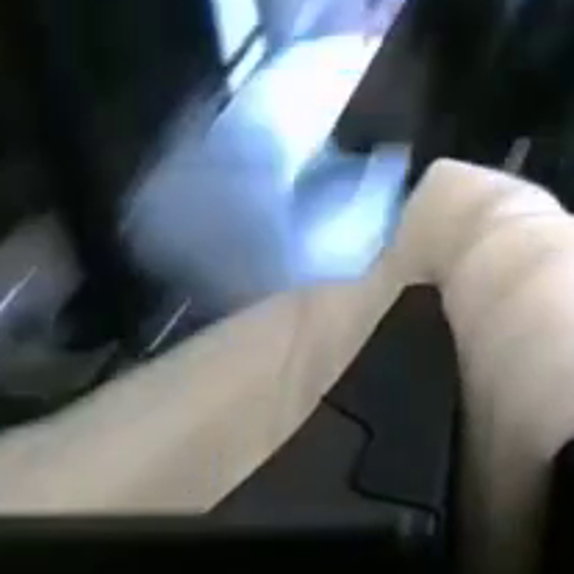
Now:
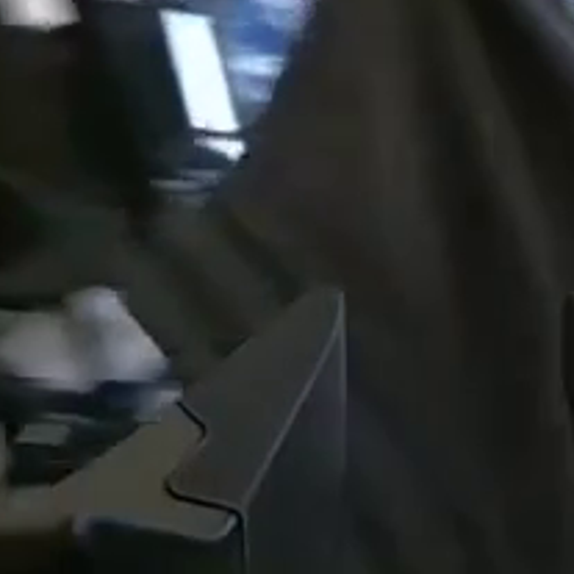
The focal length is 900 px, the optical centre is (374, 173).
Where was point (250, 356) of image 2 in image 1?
on the gripper
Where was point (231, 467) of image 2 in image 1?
on the gripper
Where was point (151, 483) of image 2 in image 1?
on the gripper
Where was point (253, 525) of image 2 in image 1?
on the gripper
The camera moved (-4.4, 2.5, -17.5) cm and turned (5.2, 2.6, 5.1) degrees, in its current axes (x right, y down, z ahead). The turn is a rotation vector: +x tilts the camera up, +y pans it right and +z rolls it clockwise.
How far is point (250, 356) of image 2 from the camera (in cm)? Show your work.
In image 1: it moves with the camera, so can't triangulate
Estimated depth ≈ 8.4 cm
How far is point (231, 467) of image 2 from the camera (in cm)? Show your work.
In image 1: it moves with the camera, so can't triangulate
Estimated depth ≈ 6.3 cm
